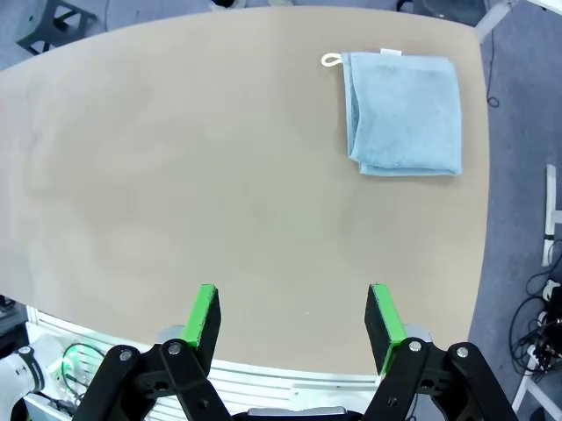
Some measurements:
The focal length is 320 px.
Measure how far point (x=335, y=324) and point (x=166, y=103) are from each other. (in cm) Answer in JSON.
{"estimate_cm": 45.1}
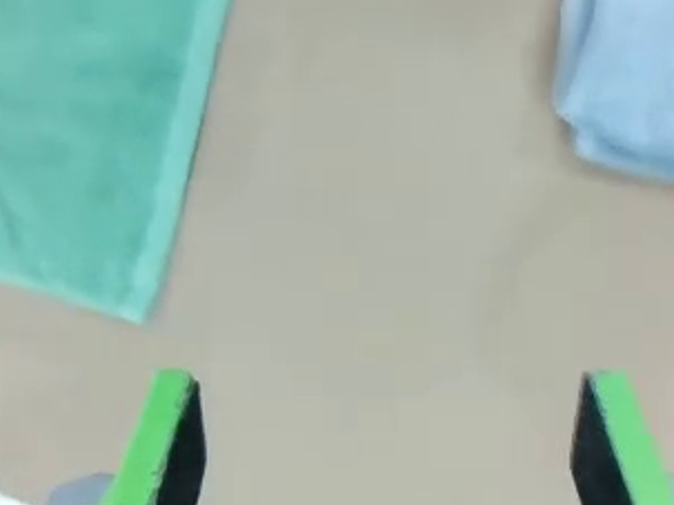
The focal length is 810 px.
Measure how far point (x=559, y=483) and point (x=385, y=92) are from each other. (in cm) Answer in JSON.
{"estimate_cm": 27.2}
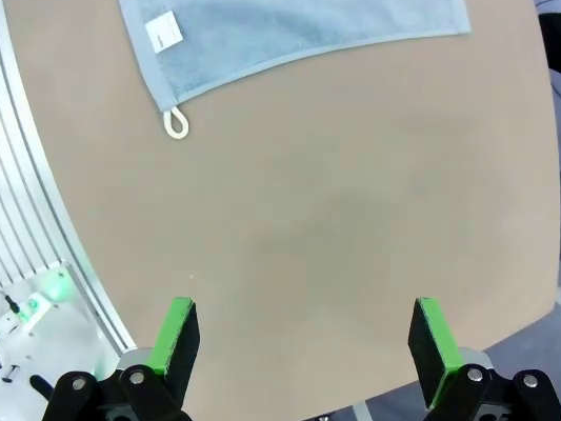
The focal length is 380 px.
Measure how far point (x=252, y=37) and point (x=526, y=231) are from each other. (in cm) Answer in JSON.
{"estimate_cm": 42.3}
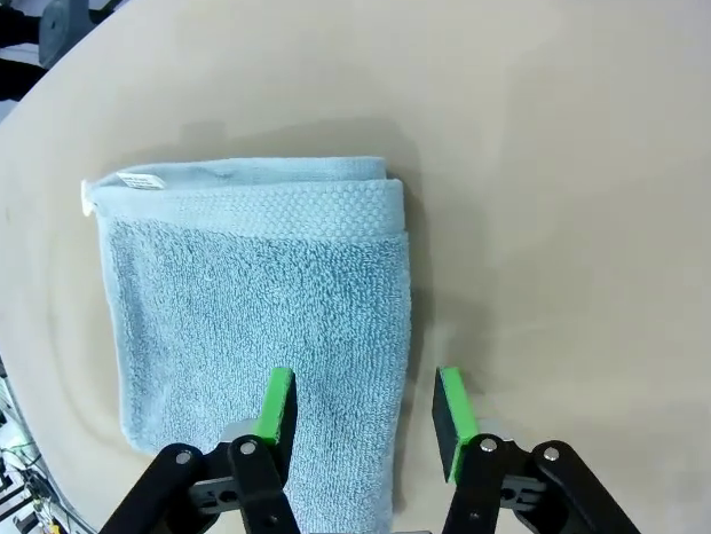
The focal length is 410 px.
Measure how far point (x=693, y=431) and point (x=74, y=322) are from each other. (in cm) Answer in JSON.
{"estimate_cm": 41.8}
